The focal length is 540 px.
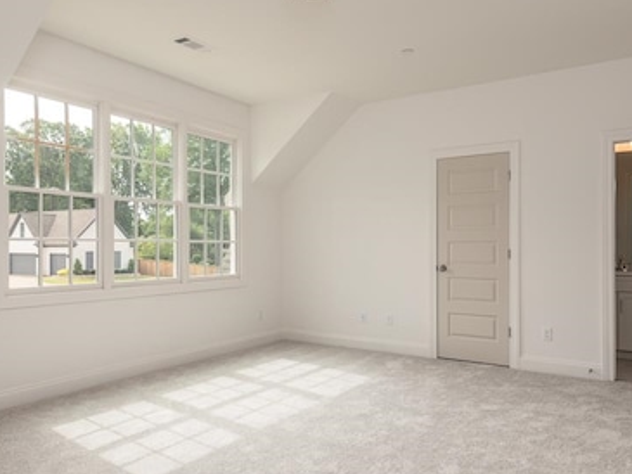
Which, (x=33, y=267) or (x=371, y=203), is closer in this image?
(x=33, y=267)

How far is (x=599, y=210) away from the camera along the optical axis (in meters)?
4.43

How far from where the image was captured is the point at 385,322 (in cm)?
563

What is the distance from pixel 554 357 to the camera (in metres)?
4.64

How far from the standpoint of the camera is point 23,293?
12.7ft

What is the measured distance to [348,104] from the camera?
5.68 m

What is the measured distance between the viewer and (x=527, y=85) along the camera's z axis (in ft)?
15.8

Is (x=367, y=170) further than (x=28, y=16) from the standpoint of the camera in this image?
Yes

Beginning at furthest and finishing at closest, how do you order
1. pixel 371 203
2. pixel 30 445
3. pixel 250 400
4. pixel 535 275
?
pixel 371 203
pixel 535 275
pixel 250 400
pixel 30 445

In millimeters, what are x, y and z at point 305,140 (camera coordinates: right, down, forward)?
(-110, -1033, 5828)

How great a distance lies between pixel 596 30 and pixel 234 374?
386cm

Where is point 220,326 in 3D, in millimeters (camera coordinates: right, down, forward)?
(-981, 924, 5539)

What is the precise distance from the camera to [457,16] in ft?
11.8

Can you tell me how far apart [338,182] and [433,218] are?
120 cm

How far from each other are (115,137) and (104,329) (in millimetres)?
1628

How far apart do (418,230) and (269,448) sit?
3.04 metres

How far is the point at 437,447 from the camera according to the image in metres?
2.97

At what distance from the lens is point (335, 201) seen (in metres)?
5.99

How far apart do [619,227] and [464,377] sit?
266 cm

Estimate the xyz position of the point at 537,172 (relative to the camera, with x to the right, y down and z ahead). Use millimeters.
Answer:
(1971, -574, 4765)

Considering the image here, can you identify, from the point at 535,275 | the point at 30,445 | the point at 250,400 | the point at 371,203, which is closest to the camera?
the point at 30,445

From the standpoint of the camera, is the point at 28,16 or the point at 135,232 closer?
the point at 28,16

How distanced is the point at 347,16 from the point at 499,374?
10.4 ft
